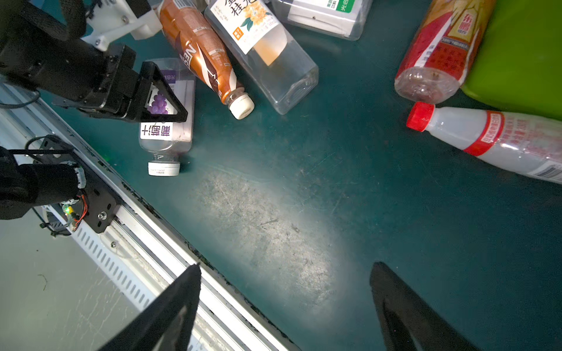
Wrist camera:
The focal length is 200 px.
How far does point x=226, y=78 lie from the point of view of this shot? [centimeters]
25.4 centimeters.
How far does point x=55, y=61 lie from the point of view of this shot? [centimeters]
16.6 centimeters.
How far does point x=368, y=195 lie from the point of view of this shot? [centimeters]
26.0 centimeters.
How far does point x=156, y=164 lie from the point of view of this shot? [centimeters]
28.7 centimeters.
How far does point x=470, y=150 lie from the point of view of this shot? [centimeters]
21.0 centimeters.
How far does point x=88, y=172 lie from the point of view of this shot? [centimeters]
34.4 centimeters.
